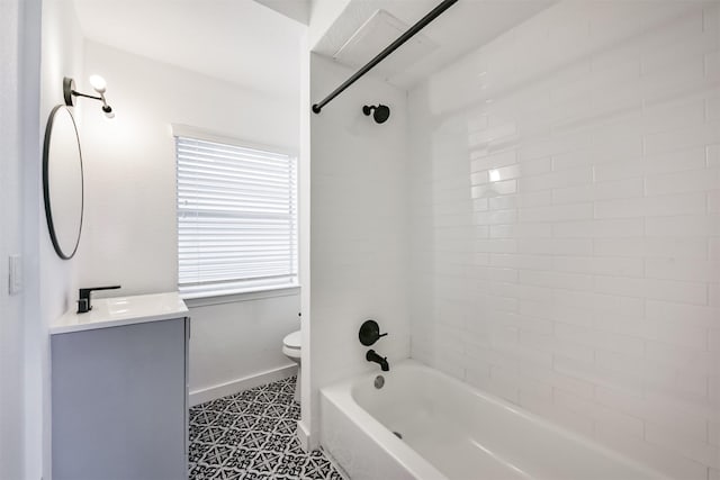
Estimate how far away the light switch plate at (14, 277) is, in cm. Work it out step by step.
Edges: (14, 254), (14, 294)
Real size ~ 12.4 cm
Size in pixels = 294 - 254 = 40 px
Focal length ~ 300 px
Depth = focal length * real size / size in pixels = 300 * 12.4 / 40 = 93.0 cm
